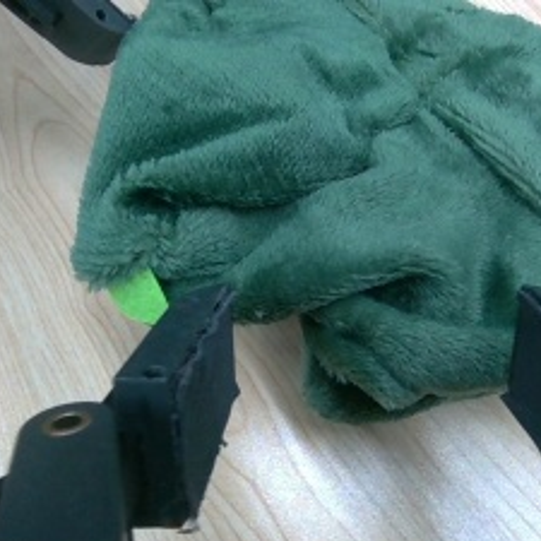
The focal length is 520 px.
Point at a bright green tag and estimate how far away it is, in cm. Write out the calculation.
Pixel: (140, 299)
Endpoints: (121, 311), (160, 291)
Size in the image = sqrt((160 - 121)^2 + (311 - 291)^2) = 44 px
Actual size ≈ 1.0 cm
Distance from the camera = focal length * actual size / size in the image = 520 * 1.0 / 44 = 11.8 cm
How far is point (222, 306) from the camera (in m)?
0.090
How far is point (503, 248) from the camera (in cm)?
12.6
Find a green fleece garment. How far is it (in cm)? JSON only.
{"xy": [369, 157], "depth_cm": 13.0}
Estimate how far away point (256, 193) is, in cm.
11.9
